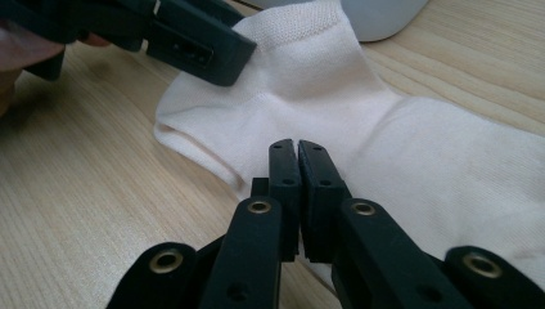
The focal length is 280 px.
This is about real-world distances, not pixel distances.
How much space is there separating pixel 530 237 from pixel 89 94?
20.8 cm

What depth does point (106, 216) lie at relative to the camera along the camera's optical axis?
0.115m

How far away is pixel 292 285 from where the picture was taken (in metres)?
0.095

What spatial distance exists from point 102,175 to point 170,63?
0.196ft

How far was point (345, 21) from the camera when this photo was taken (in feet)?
0.329

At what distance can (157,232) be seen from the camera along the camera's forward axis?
0.110 m

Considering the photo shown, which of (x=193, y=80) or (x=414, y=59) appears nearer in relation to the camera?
(x=193, y=80)

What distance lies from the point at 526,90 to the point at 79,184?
20.9cm

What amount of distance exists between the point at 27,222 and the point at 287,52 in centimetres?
12.9

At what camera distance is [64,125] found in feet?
0.472

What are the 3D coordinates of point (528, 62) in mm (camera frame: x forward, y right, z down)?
(137, 127, -45)

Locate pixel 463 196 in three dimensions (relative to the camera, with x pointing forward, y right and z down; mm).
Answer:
(105, 72, 16)

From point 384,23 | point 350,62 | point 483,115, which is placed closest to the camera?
point 350,62

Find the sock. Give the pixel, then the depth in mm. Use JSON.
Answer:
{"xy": [417, 160], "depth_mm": 107}

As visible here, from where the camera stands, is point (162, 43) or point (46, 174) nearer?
point (162, 43)

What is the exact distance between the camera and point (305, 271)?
0.096 m

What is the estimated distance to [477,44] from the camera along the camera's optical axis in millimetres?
147

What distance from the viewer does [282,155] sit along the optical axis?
0.088 meters
